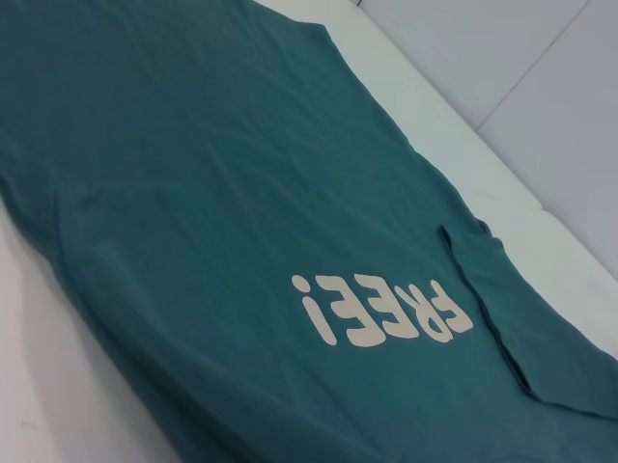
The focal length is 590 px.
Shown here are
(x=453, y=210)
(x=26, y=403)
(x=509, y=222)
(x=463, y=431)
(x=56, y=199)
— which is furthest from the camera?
(x=509, y=222)

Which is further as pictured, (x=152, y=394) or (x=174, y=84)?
(x=174, y=84)

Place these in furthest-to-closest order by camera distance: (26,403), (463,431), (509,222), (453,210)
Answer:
(509,222)
(453,210)
(463,431)
(26,403)

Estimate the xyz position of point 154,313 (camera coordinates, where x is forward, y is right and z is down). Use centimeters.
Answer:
(26.2, -6.6, 3.5)

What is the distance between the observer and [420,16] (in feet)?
3.59

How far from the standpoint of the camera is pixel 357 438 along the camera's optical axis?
0.924 feet

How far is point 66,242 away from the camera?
0.858ft

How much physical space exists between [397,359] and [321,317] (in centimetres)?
5.5

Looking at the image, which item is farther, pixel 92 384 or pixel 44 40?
pixel 44 40

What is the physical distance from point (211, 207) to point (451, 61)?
2.666 feet

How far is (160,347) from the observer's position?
23.9 centimetres

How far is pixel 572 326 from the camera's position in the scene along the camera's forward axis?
543 millimetres

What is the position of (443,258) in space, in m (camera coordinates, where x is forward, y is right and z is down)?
(0.508, 0.122, 0.020)

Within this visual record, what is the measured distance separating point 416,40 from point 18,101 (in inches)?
35.70

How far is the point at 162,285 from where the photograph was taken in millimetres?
281

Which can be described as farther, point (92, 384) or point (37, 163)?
point (37, 163)

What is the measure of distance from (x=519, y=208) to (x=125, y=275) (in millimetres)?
657

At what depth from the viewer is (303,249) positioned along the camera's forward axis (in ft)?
1.25

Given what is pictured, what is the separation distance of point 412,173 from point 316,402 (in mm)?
390

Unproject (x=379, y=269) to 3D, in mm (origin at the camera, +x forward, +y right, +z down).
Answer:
(423, 55, 25)

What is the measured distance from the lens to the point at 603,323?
658mm

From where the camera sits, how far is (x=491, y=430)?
358 mm

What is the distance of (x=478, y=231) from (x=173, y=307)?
40.3 cm
